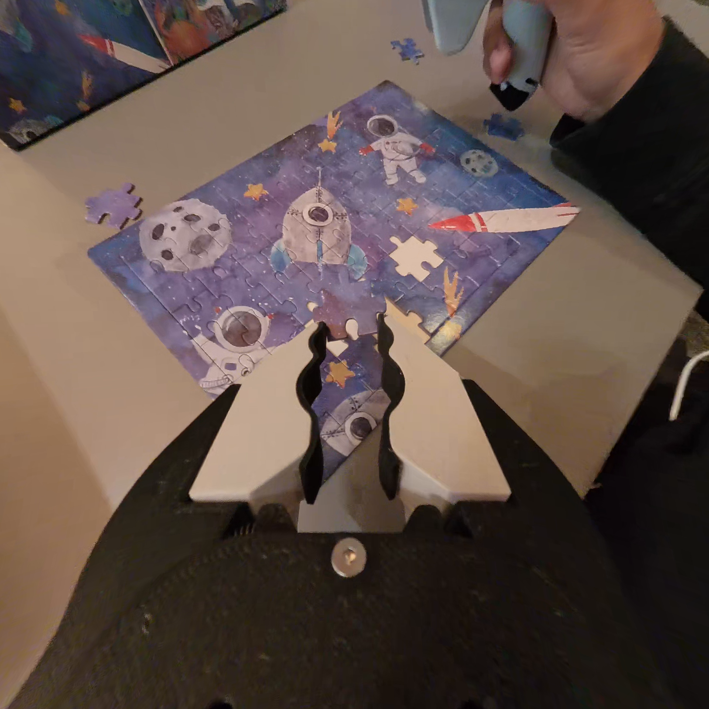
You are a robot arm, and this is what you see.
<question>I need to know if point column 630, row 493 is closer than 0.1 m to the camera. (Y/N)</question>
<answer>N</answer>
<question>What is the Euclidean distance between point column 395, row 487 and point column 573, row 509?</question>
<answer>3.7 cm</answer>
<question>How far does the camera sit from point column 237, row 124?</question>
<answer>25.0 cm</answer>
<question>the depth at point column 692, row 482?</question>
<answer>15.0 cm</answer>
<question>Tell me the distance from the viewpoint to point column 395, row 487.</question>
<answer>7.5 cm</answer>
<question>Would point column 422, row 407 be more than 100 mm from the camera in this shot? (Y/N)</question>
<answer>N</answer>
